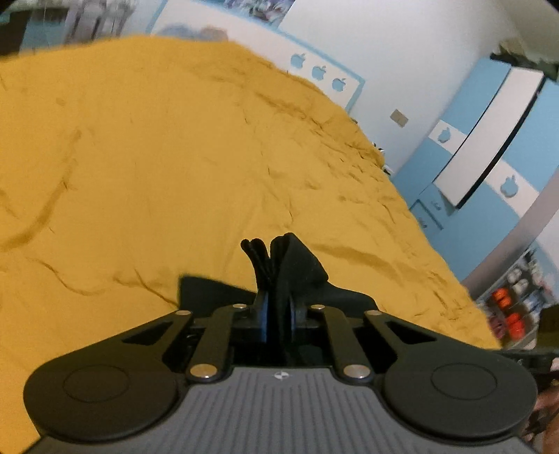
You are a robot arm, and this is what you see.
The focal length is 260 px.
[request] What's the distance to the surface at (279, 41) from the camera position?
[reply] Looks like 1.322 meters.
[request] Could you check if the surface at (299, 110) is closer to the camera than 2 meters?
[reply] yes
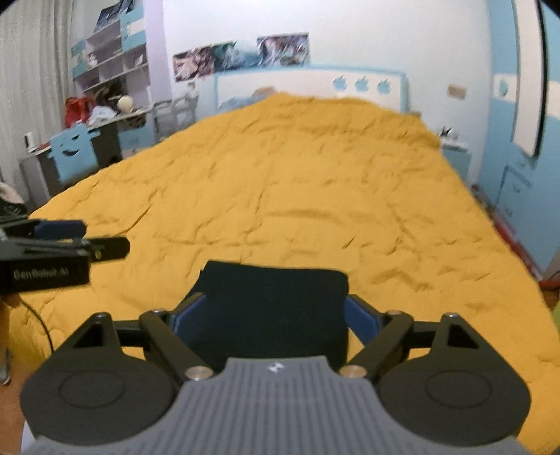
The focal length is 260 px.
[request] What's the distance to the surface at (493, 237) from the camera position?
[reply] Looks like 0.477 meters.
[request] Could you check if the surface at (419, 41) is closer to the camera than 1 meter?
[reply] no
